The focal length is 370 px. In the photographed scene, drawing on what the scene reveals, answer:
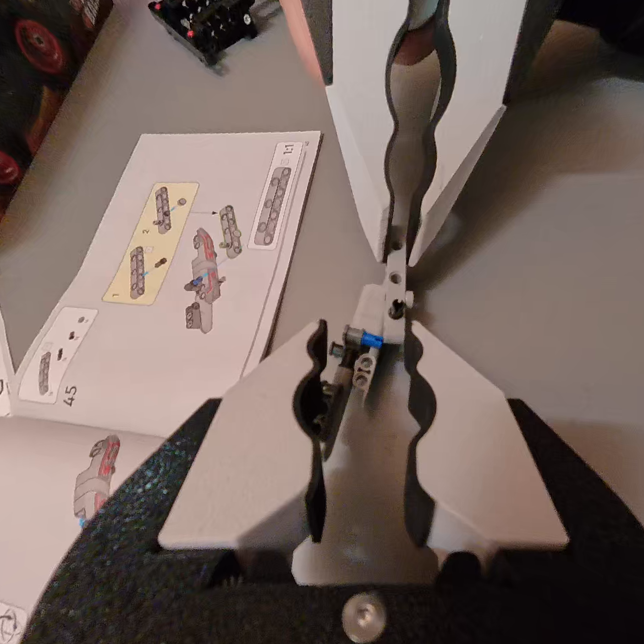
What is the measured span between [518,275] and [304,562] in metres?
0.163

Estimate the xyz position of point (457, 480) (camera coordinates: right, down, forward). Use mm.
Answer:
(27, 32, 67)

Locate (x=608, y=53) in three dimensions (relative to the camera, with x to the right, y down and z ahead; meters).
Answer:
(0.175, -0.161, 0.223)

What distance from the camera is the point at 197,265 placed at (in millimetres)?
223

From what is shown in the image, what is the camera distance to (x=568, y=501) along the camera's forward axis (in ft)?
0.200

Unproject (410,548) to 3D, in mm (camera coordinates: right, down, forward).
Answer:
(36, 91, 134)

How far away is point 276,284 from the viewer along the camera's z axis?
205mm

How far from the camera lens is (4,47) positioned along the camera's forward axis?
0.938 feet

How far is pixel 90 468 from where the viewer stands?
160 millimetres

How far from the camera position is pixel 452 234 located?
0.638 ft

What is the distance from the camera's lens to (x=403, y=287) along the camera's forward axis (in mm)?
154

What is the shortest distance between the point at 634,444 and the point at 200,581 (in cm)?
16.3

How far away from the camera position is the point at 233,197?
241 mm

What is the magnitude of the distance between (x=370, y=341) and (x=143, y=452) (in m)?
0.108

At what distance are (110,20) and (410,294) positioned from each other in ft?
1.219

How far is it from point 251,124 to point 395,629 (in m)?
0.283

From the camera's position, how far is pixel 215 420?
0.293 feet
